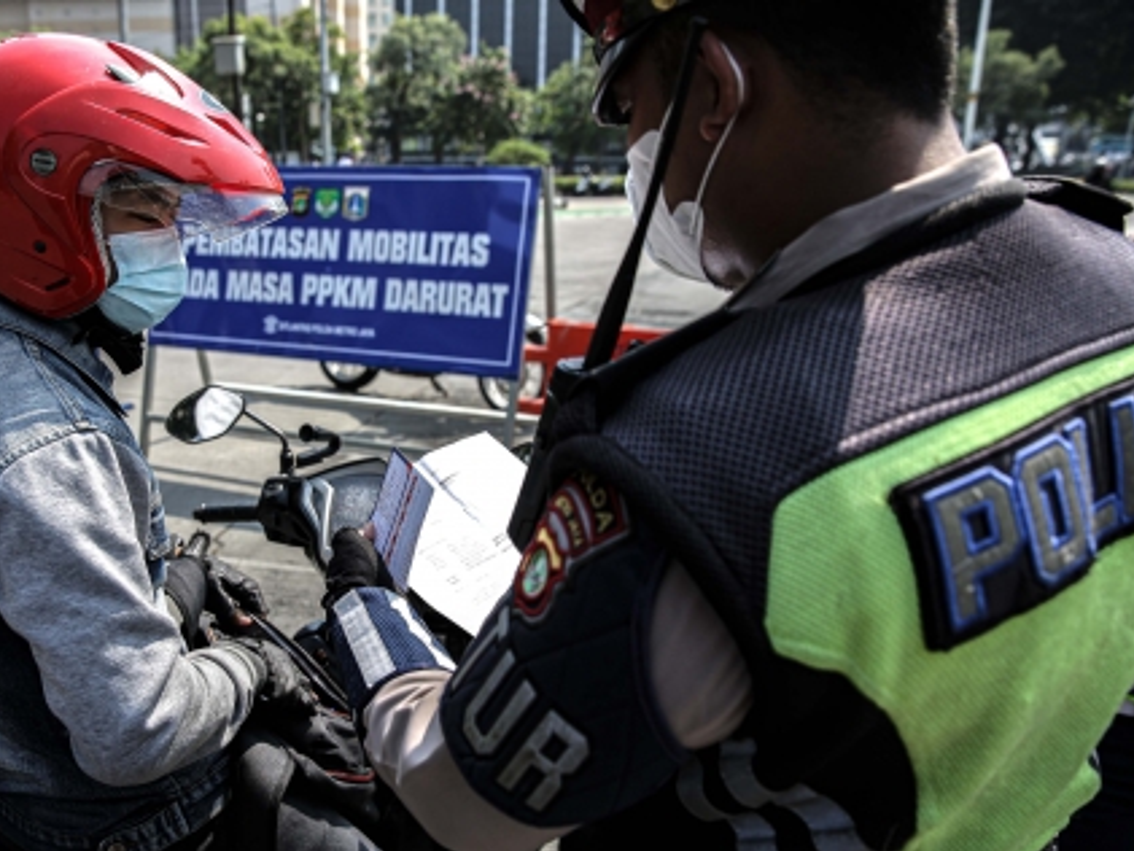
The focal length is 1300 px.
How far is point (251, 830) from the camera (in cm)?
125.8
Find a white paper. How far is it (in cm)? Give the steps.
Location: (451, 526)
Edges: (451, 618), (456, 443)
Apparent span = sqrt((456 - 451)^2 + (618 - 443)^2) = 175 px
Real span: about 18.2 cm
Distance = focal length * real span / apparent span = 1300 * 18.2 / 175 = 135.2 cm
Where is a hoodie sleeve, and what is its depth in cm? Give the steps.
Location: (103, 612)
Edges: (25, 456), (179, 766)
Apparent span = sqrt((179 - 25)^2 + (766 - 456)^2) = 346 px
Real span: about 29.1 cm
Distance = focal length * real span / apparent span = 1300 * 29.1 / 346 = 109.3 cm
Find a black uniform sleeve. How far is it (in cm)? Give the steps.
Location: (567, 671)
Edges: (542, 825), (599, 480)
Apparent span = sqrt((599 - 542)^2 + (825 - 480)^2) = 350 px
Real span: about 22.3 cm
Distance = focal length * real span / apparent span = 1300 * 22.3 / 350 = 82.8 cm
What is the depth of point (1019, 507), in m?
0.80
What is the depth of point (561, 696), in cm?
82.2
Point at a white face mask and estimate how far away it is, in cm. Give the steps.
Location: (685, 216)
Edges: (666, 267), (723, 44)
Apparent span = sqrt((723 - 666)^2 + (267 - 44)^2) = 230 px
Real span: about 17.7 cm
Distance = focal length * real span / apparent span = 1300 * 17.7 / 230 = 100.0 cm
